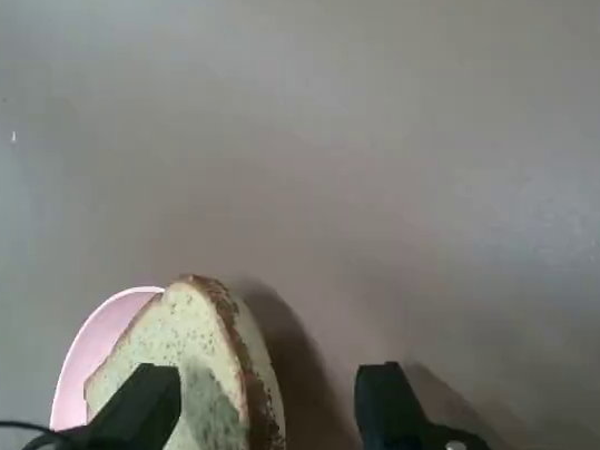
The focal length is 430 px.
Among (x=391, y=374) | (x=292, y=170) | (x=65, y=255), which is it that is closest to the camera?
(x=391, y=374)

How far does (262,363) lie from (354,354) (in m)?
0.048

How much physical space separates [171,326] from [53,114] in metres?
0.323

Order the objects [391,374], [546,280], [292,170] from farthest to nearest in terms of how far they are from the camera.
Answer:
[292,170], [546,280], [391,374]

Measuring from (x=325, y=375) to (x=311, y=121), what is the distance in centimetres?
12.7

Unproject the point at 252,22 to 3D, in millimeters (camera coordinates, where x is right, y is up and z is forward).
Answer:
(-29, 122, 264)

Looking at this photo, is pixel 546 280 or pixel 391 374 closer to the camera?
pixel 391 374

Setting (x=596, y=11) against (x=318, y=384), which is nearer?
(x=596, y=11)

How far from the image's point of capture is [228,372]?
159mm

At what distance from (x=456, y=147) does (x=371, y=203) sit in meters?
0.043

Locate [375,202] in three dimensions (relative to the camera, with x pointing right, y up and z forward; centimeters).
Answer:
(3.4, 1.0, 19.6)

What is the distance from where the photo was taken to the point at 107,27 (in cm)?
37.2

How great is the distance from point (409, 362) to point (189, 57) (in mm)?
241

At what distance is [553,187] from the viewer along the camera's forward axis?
0.155 metres

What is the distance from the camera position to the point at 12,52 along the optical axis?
1.637 ft

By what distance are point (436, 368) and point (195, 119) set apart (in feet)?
0.683

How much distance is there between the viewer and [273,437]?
15.2cm

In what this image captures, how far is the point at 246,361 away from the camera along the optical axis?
0.159 meters

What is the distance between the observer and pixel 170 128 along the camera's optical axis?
29.6 centimetres

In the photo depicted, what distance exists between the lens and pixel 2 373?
0.399 meters

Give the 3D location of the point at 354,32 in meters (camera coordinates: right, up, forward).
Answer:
(0.027, 0.096, 0.218)

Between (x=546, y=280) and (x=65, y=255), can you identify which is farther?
(x=65, y=255)

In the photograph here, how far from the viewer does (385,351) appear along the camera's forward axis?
0.596 feet
